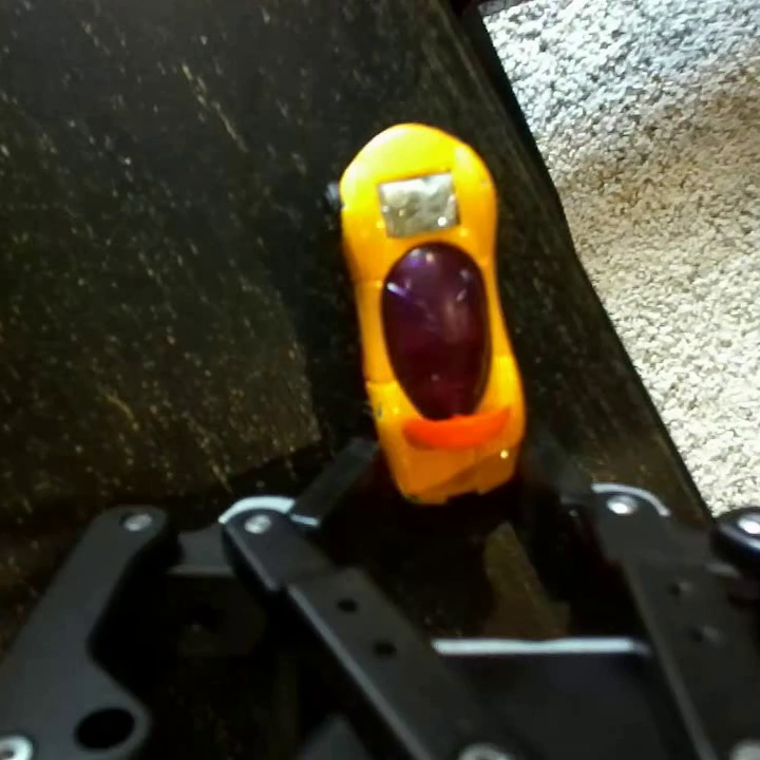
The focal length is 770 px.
I'm about to grab the yellow toy car. How wide is it? (Unit: millimetres)
=> 26
Check the length of the yellow toy car. (Unit: millimetres)
=> 71
